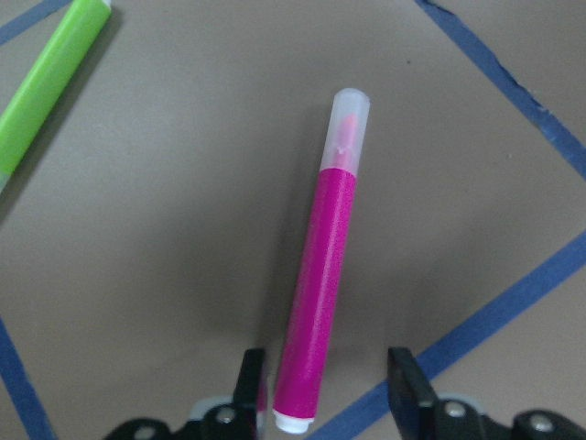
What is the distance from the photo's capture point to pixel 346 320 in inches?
6.55

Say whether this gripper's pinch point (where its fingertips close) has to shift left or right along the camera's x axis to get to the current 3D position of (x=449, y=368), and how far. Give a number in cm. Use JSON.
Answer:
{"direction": "right", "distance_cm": 4.6}

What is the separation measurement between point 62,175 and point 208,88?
0.08m

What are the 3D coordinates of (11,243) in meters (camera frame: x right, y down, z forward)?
(-0.125, 0.010, 0.187)

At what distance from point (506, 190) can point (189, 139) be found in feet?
0.45

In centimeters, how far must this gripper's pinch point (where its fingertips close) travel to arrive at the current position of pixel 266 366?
2.3

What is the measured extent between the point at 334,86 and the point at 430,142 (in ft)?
0.16

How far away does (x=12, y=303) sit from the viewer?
0.18 meters

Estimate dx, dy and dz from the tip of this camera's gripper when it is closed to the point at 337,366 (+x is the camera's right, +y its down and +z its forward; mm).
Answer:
(4, -2, 2)

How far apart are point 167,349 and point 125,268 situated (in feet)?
0.13

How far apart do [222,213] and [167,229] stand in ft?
0.08

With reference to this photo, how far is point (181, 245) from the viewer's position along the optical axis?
7.08 inches

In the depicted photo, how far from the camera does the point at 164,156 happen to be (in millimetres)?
190

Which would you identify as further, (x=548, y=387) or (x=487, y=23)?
(x=487, y=23)

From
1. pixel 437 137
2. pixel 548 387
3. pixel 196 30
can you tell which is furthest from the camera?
pixel 196 30

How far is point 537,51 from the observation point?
0.610 ft

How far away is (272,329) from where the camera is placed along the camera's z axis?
16.8 cm

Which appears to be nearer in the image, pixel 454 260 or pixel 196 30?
pixel 454 260

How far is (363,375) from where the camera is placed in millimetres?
161

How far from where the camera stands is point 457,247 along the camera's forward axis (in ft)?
0.56

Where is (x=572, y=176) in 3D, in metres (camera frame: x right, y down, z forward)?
(0.112, -0.018, 0.172)

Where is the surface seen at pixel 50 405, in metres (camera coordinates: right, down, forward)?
(-0.097, 0.074, 0.169)

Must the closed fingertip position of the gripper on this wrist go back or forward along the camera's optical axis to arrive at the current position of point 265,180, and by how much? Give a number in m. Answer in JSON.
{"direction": "forward", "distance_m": 0.023}

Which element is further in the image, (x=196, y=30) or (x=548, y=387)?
(x=196, y=30)

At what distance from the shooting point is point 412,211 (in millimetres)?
174

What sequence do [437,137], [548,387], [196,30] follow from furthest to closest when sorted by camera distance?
[196,30], [437,137], [548,387]

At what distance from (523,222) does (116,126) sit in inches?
7.10
